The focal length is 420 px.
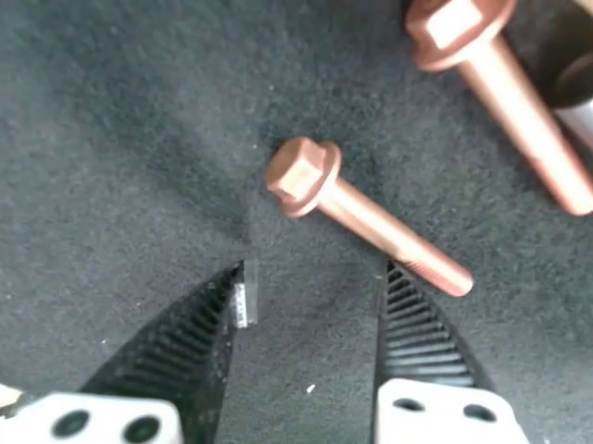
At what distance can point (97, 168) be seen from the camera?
130mm

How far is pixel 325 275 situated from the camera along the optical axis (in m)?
0.14

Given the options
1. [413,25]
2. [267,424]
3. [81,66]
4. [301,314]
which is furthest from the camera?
[267,424]

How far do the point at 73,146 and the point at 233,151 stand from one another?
0.05 metres

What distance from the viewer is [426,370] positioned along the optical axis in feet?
0.28

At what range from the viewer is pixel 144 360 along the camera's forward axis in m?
0.09

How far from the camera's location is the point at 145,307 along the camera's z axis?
15.9 centimetres

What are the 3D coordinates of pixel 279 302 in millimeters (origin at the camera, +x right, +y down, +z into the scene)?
(-7, 29, 150)

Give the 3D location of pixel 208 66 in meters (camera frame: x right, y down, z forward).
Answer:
(-0.023, -0.041, 0.110)

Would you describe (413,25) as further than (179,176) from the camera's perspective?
No

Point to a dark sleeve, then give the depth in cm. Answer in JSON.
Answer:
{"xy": [576, 69], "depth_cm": 9.8}

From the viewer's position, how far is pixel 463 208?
123 mm

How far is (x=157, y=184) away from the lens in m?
0.13

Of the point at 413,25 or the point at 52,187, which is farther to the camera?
the point at 52,187

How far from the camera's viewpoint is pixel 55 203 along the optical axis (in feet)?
0.46

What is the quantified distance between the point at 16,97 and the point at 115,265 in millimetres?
62

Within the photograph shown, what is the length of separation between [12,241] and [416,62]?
146mm

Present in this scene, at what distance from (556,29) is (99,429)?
12.5cm

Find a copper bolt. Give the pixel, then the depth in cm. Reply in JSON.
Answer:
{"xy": [362, 217], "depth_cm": 11.8}
